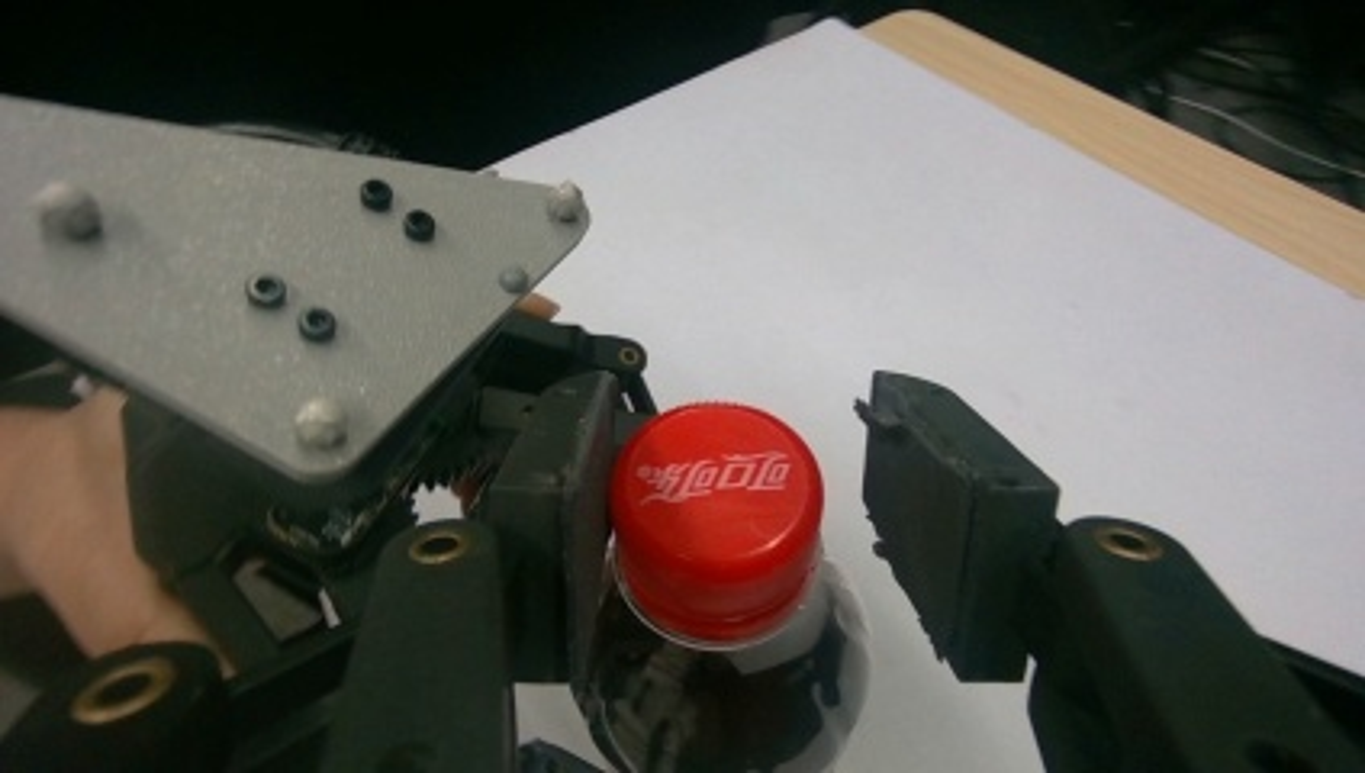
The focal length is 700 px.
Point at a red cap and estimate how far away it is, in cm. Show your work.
Location: (719, 491)
Edge pixels: (717, 404), (717, 642)
Span in pixels = 642 − 404 = 238 px
Physical span ≈ 3.2 cm
Distance = focal length × physical span / span in pixels = 700 × 3.2 / 238 = 9.4 cm
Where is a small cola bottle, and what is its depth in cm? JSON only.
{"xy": [725, 671], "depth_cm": 9.8}
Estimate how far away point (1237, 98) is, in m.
1.513
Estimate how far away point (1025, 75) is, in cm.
51.3
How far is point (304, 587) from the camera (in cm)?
11.5
